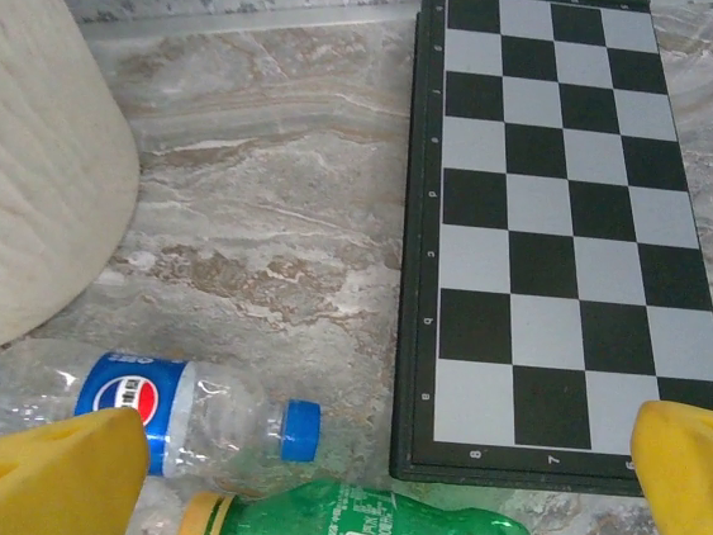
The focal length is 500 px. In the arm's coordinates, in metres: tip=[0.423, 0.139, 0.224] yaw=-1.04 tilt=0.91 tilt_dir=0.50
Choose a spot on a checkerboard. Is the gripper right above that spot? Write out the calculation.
Checkerboard: pixel (555, 230)
Going straight down, the gripper lands at: (376, 470)
Gap right in the picture ≈ 0.107 m
Gap up in the picture ≈ 0.129 m
Picture right, in the arm's axes = (cos(yaw), sin(yaw)) = (cos(-1.04), sin(-1.04)) = (0.506, -0.862)
Picture up, in the arm's axes = (-sin(yaw), cos(yaw)) = (0.862, 0.506)
Move = gap right × picture right + gap up × picture up = 0.107 × (0.506, -0.862) + 0.129 × (0.862, 0.506) = (0.165, -0.027) m
New position = tip + move = (0.423, 0.139) + (0.165, -0.027) = (0.588, 0.112) m
Length of the move = √(0.165² + (-0.027)²) = 0.167 m
Lined up (within 0.02 m)? 0.167 ≥ 0.02, so no
